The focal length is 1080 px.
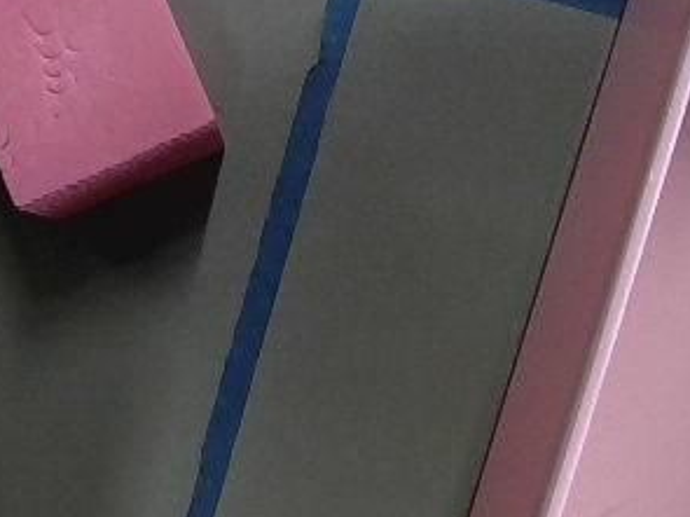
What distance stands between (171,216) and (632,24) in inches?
6.07

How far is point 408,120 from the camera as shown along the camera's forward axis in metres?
0.353

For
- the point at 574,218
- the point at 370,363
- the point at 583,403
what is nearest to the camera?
the point at 583,403

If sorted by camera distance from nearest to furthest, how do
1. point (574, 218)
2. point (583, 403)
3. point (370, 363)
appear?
1. point (583, 403)
2. point (574, 218)
3. point (370, 363)

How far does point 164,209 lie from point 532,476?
144mm

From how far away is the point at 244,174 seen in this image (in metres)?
0.350

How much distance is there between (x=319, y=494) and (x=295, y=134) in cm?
11.7

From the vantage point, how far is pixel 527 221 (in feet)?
1.165

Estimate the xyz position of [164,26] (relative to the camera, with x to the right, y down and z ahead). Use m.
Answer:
(-0.049, -0.063, 0.292)

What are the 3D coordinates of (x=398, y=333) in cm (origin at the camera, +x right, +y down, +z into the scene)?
(1.7, 2.4, 35.3)

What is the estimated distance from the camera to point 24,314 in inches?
13.60

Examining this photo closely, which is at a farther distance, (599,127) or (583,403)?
(599,127)

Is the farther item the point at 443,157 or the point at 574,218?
the point at 443,157

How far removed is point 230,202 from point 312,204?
27 mm

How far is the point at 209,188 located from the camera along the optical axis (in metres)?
0.349

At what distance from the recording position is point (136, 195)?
0.347 meters

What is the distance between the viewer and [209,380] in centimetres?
34.9

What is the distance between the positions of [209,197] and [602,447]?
0.150 metres

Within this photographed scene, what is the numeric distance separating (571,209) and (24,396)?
184 millimetres

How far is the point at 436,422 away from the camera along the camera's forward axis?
1.159ft

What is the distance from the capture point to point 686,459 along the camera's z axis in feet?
1.169

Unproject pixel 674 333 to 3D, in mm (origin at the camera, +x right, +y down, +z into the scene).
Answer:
(105, 24, 356)
